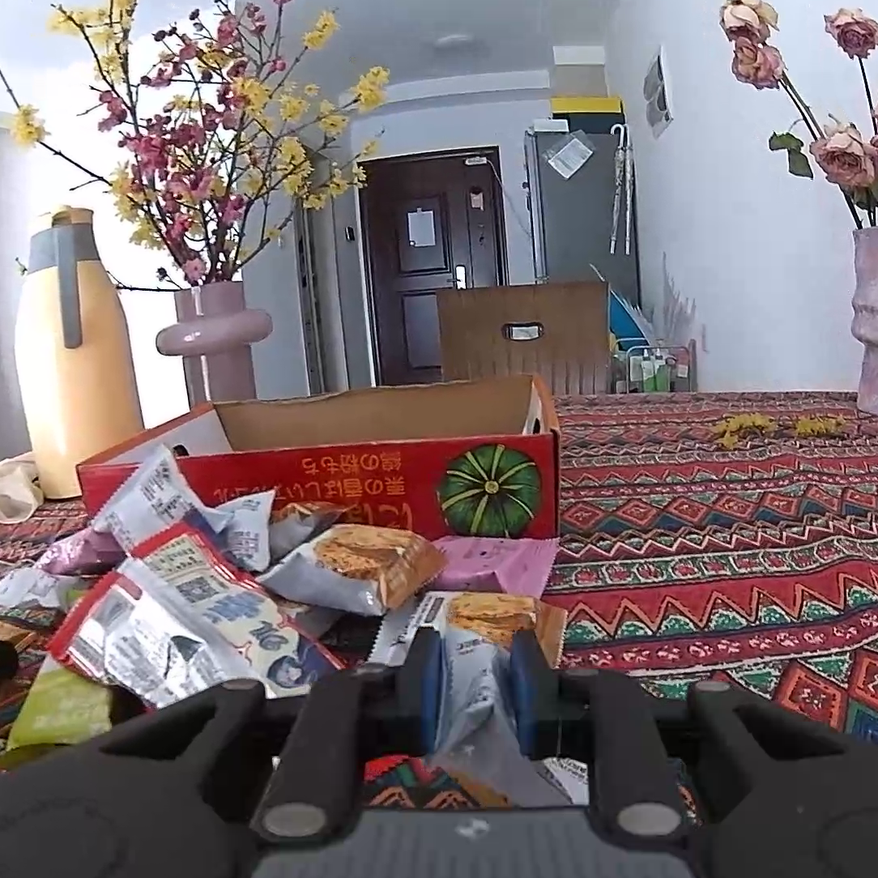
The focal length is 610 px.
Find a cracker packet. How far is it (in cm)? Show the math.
Position in the image: (358, 568)
Opposite edges: (289, 553), (430, 582)
Size in the image = sqrt((430 - 289)^2 + (582 - 553)^2) = 144 px
Actual size ≈ 6.2 cm
Depth = focal length * actual size / size in the image = 610 * 6.2 / 144 = 26.3 cm
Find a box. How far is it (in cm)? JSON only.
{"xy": [457, 455], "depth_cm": 32.9}
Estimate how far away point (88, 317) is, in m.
0.50
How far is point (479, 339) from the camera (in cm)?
133.4
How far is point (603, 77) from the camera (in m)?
3.10
